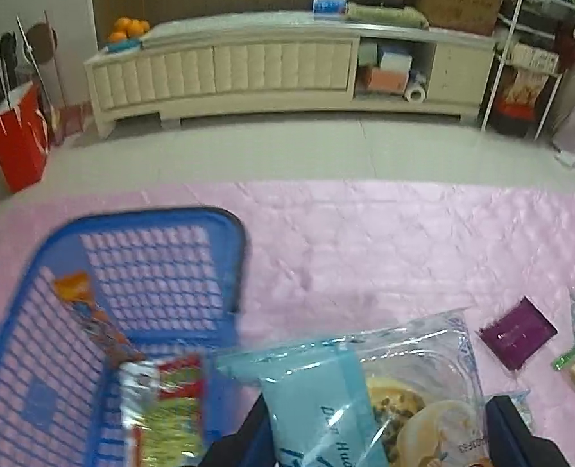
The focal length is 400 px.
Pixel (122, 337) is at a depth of 32.3 centimeters.
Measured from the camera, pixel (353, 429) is 9.6 centimeters away.
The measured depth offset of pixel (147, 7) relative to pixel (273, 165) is 22.1 centimeters.
